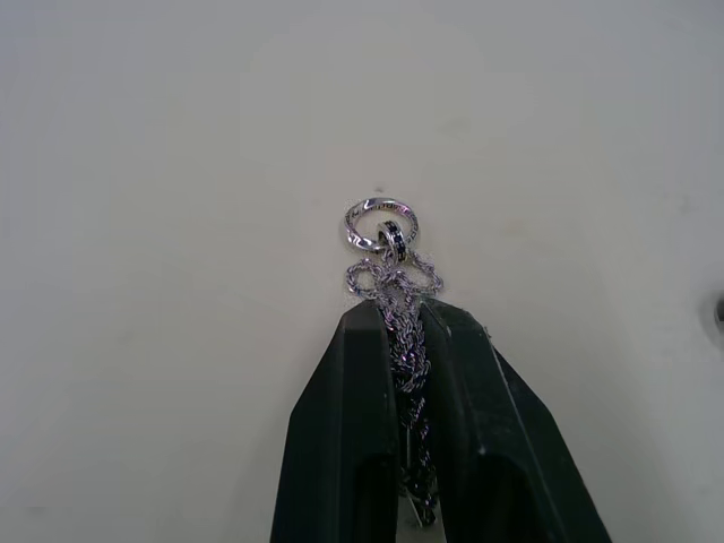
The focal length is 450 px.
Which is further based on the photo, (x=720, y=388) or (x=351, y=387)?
(x=720, y=388)

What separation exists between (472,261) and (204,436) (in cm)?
7.0

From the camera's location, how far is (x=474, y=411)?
6.3 centimetres

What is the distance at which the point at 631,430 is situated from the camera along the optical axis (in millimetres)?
84

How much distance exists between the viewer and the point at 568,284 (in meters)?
0.103

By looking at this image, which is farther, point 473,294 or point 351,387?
point 473,294

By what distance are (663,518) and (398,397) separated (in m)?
0.049

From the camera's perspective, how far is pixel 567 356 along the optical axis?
0.301 feet

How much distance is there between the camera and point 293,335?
0.096m

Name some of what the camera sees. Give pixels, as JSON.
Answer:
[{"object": "chain", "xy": [390, 273]}]

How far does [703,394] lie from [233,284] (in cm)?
10.2

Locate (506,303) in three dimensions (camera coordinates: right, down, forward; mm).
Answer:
(32, 7, 100)

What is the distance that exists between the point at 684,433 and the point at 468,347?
0.049 metres

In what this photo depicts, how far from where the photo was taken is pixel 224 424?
86 millimetres

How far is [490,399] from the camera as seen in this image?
0.212 feet

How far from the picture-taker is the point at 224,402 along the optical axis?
88 mm

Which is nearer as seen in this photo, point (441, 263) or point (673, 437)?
point (673, 437)

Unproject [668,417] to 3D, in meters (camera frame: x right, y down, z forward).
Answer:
(0.060, 0.029, 0.085)
